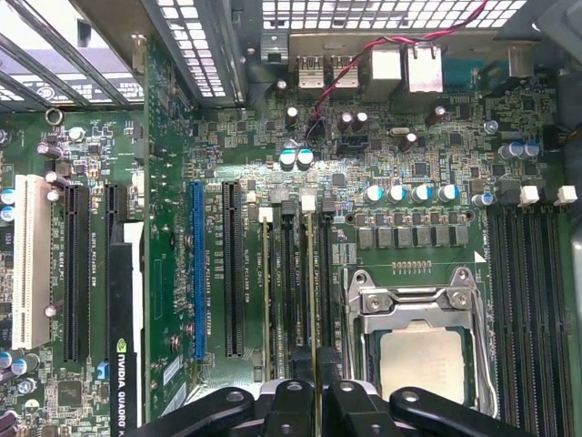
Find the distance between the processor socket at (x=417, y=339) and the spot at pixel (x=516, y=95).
0.149 m
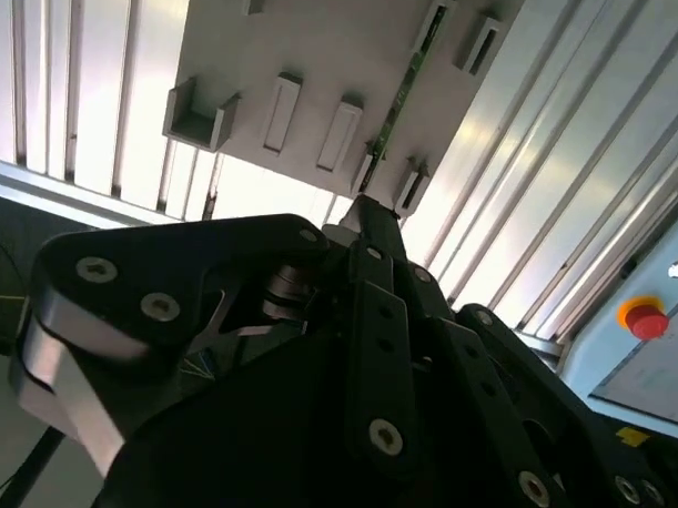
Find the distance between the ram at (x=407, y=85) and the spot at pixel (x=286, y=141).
0.099 m
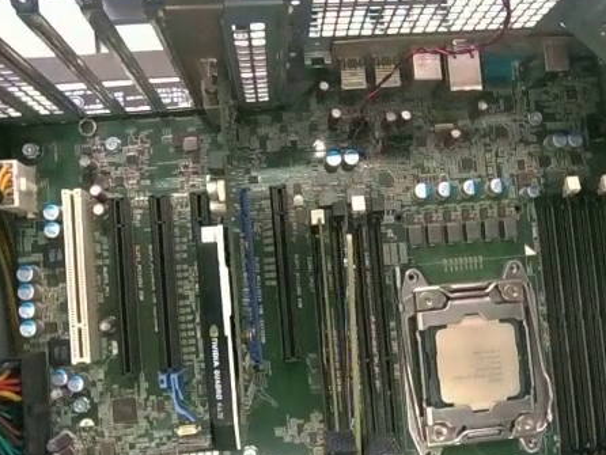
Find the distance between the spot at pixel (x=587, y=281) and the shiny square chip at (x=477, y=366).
0.078 m
